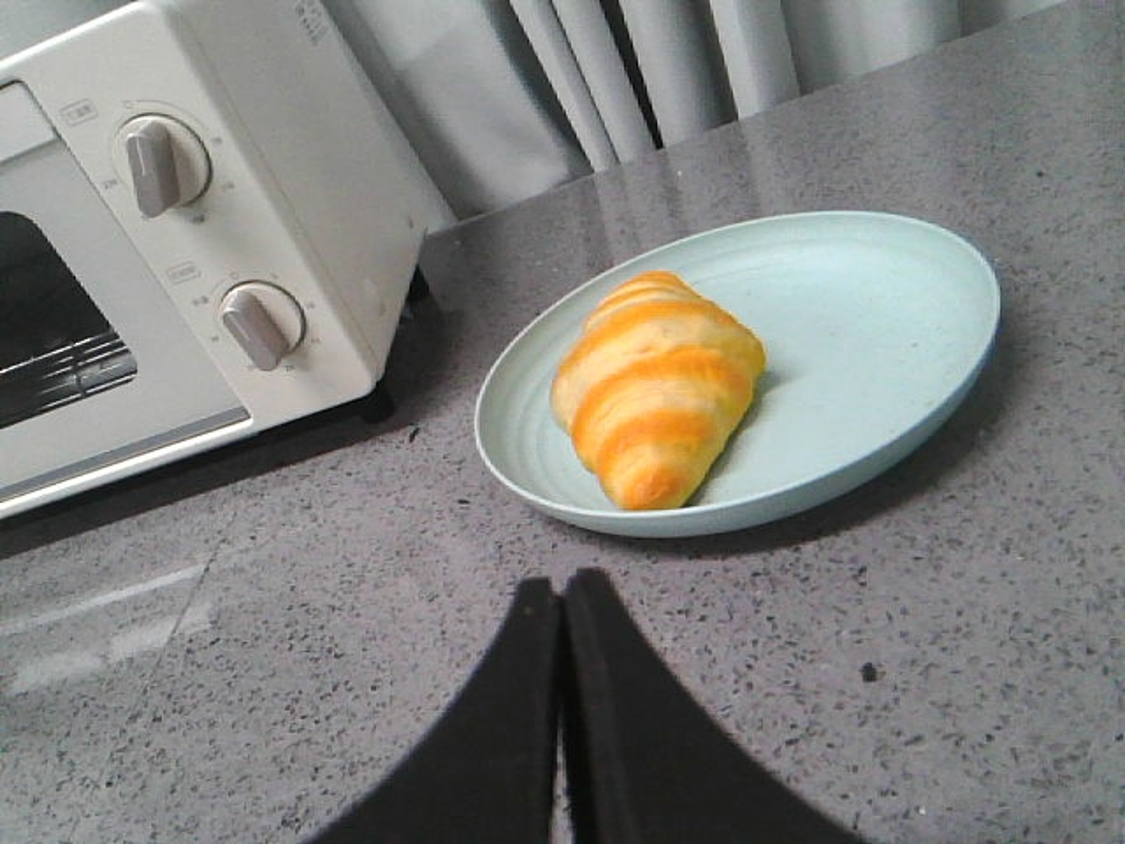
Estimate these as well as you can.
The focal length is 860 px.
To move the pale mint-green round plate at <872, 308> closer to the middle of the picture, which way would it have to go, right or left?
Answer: Left.
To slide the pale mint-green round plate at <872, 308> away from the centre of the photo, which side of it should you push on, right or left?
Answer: Left.
